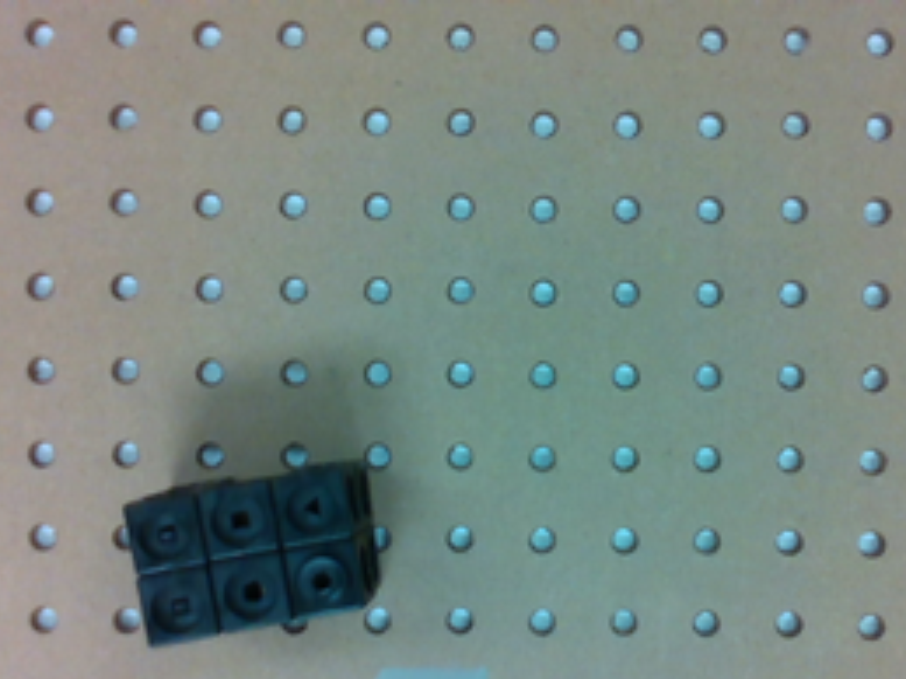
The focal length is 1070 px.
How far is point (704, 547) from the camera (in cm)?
33.1
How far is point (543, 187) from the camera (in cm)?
32.7
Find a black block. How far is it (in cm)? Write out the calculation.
Pixel: (180, 610)
Edges: (172, 570), (184, 639)
Size in the image = √((184 - 172)² + (639 - 570)²) = 70 px
Real size ≈ 1.9 cm
Distance = focal length · real size / size in the image = 1070 · 1.9 / 70 = 29.0 cm
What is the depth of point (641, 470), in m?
0.330
